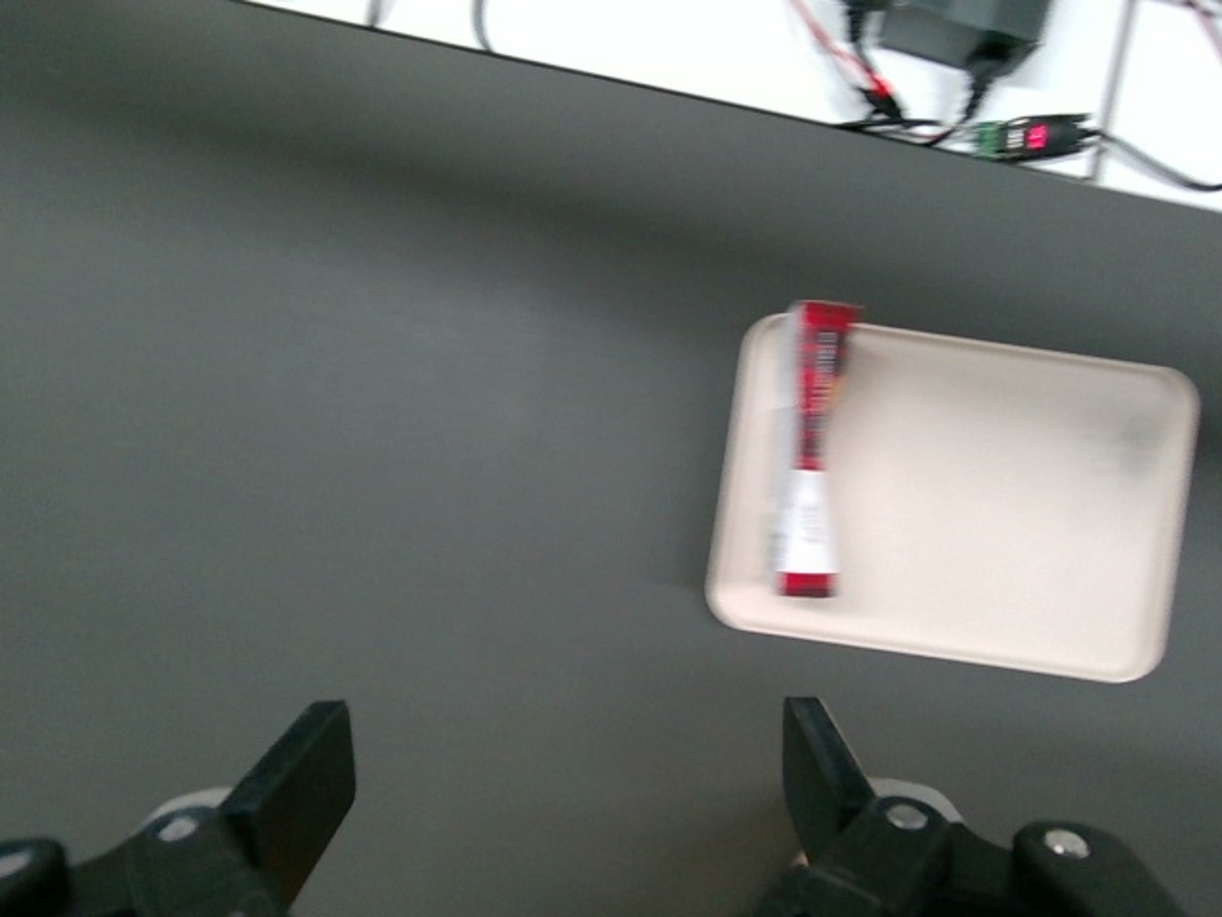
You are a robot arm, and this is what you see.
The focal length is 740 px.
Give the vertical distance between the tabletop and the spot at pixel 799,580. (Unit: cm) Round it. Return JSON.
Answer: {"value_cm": 11}
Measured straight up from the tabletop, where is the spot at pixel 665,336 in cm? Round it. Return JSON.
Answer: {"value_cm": 0}
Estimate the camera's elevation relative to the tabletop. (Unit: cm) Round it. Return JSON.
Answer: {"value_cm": 63}
